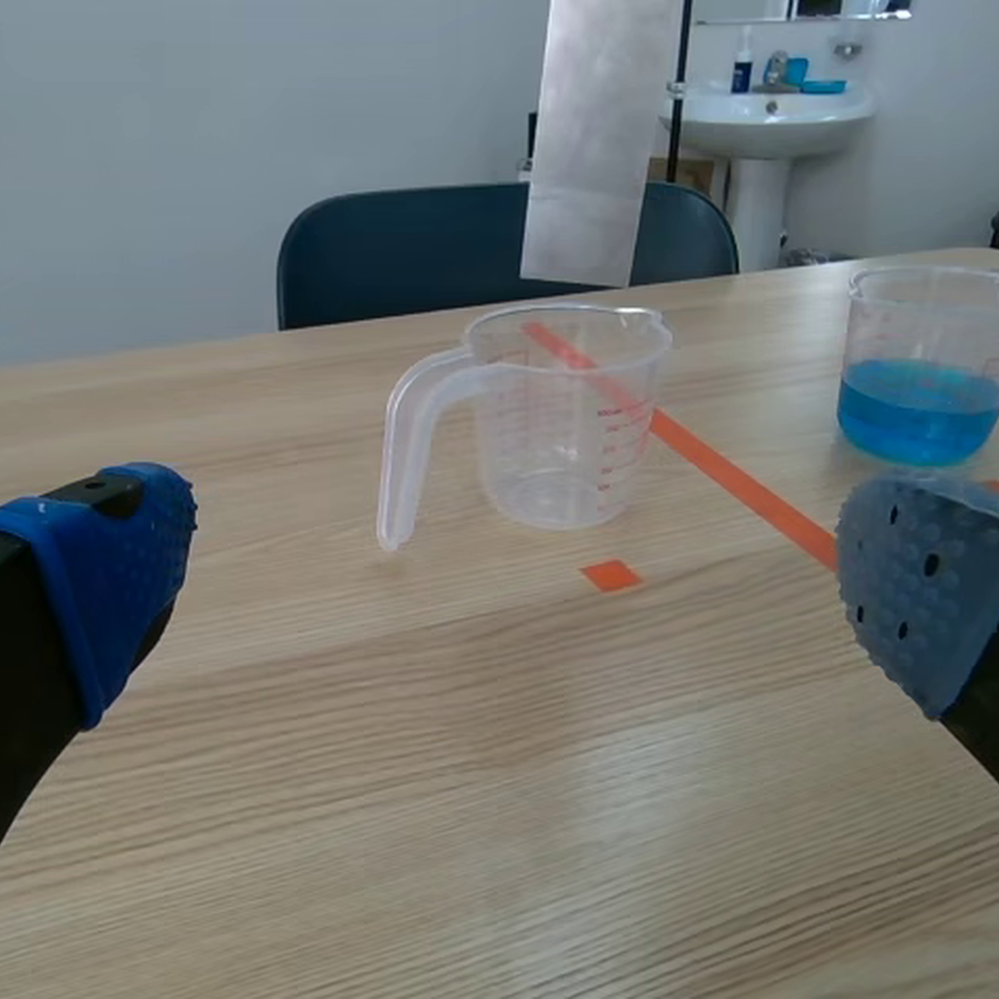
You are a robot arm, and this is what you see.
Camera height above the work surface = 211 millimeters
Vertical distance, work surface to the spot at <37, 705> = 151 millimeters
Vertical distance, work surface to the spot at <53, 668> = 152 millimeters
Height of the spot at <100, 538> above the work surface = 162 millimeters
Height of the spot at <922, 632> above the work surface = 149 millimeters
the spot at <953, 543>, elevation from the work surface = 161 millimeters
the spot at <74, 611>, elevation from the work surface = 157 millimeters
